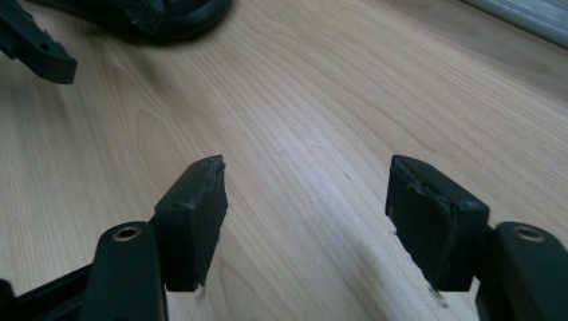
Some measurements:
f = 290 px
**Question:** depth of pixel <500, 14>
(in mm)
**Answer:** Maybe 201 millimetres.

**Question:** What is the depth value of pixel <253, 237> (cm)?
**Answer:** 15.1 centimetres or so.

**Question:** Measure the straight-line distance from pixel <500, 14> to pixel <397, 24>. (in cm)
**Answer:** roughly 6.8 centimetres

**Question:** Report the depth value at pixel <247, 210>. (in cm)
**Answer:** The camera is 15.9 centimetres from pixel <247, 210>.

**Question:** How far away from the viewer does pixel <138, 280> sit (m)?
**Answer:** The depth is 0.055 metres.

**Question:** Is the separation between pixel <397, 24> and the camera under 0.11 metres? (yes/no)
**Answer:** No.

